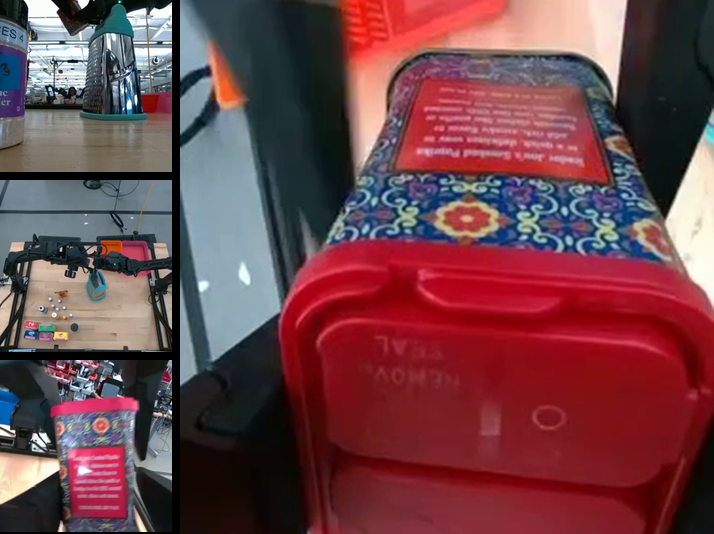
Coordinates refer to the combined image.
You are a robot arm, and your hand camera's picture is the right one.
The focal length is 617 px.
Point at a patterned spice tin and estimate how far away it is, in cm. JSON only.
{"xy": [498, 200], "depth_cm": 7.1}
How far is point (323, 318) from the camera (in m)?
0.06
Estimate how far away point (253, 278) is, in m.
1.65
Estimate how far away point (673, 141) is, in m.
0.09
